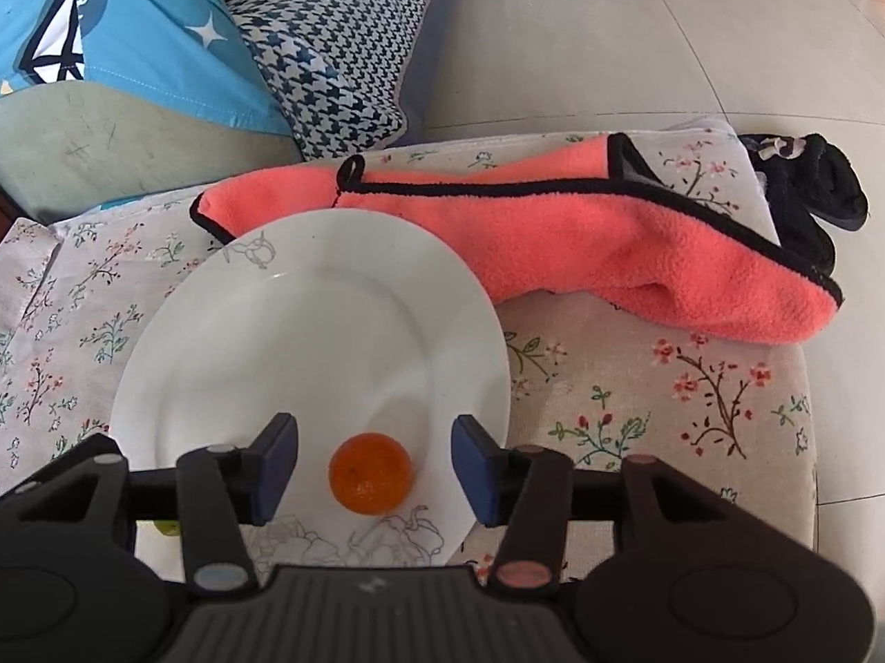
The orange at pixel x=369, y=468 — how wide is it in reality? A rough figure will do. 3 cm
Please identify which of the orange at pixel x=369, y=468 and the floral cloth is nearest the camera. the orange
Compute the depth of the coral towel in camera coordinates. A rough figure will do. 18 cm
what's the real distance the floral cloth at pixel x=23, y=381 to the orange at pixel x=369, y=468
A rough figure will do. 31 cm
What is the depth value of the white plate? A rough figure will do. 23 cm
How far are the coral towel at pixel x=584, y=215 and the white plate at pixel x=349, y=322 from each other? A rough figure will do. 11 cm
